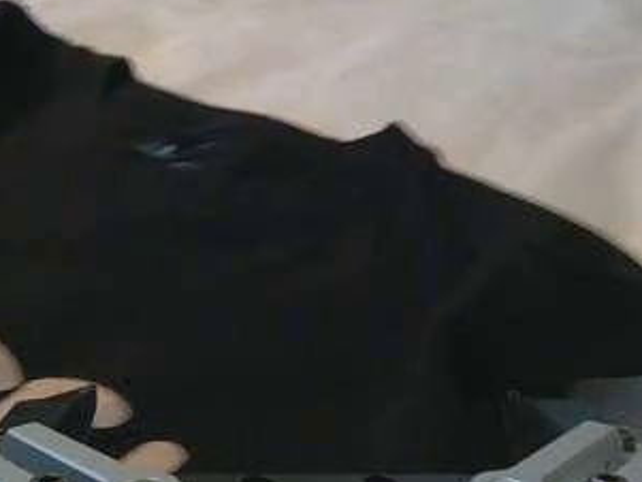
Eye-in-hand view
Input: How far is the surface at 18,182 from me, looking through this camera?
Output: Around 34.5 cm
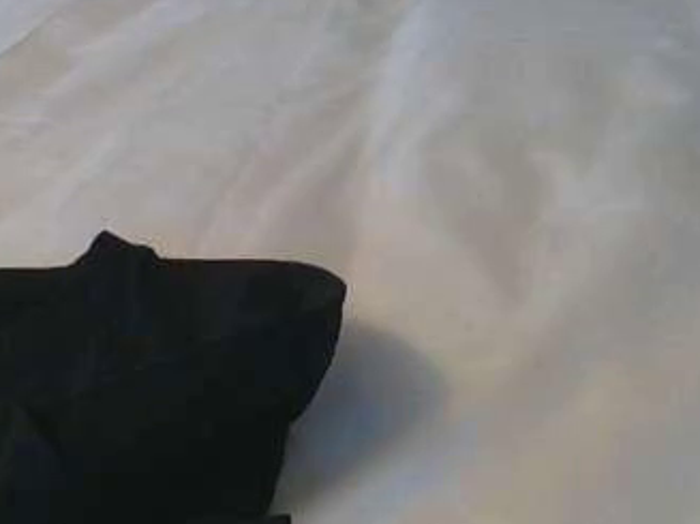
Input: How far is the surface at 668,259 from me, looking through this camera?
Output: Around 34.7 cm
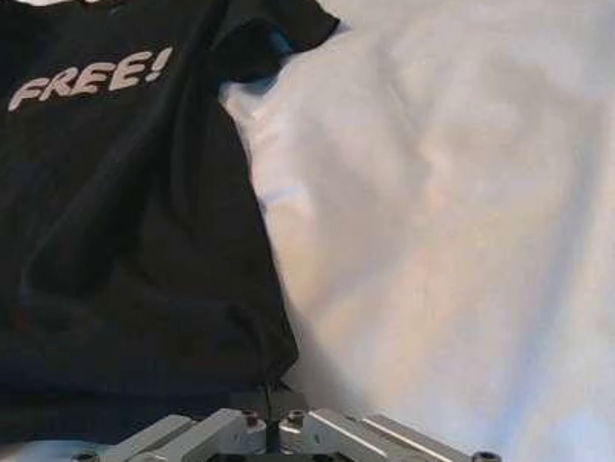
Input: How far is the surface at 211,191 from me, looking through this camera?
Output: Around 34.4 cm
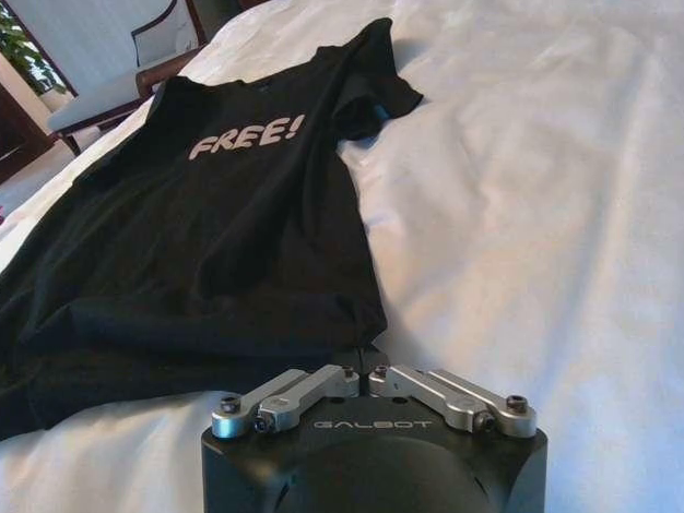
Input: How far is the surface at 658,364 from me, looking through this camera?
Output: Around 19.0 cm
